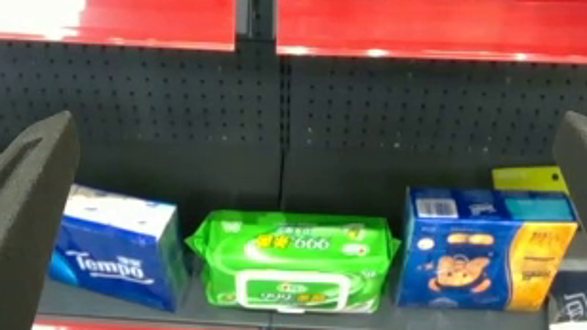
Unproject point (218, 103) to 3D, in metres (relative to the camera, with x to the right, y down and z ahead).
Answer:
(-0.092, -0.073, 0.753)

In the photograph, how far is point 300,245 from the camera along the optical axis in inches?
24.29

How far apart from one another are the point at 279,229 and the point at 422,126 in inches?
9.73

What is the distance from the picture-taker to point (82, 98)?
2.481ft

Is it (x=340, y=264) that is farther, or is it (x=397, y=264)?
(x=397, y=264)

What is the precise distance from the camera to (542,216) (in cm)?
60.6

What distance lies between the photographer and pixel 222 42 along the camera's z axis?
0.390 meters

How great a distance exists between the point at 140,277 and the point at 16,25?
30.0cm

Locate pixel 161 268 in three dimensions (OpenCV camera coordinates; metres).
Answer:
(-0.127, 0.099, 0.591)

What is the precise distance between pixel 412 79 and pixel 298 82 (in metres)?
0.132

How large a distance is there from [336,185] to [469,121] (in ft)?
0.606

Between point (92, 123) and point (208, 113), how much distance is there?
0.151 m

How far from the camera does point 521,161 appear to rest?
794mm

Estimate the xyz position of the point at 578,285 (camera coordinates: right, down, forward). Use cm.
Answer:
(30.2, 12.8, 67.1)

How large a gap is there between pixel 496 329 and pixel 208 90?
1.365ft

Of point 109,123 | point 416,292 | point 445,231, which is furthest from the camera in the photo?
point 109,123

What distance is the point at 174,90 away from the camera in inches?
29.24

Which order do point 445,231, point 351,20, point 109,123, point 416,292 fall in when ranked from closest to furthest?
point 351,20 < point 445,231 < point 416,292 < point 109,123

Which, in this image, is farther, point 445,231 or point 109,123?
point 109,123

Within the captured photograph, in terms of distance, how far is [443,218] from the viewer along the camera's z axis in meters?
0.598

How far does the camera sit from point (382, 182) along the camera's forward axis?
2.671 feet

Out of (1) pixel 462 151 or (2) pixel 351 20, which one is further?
(1) pixel 462 151

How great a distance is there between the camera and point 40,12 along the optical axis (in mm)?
382
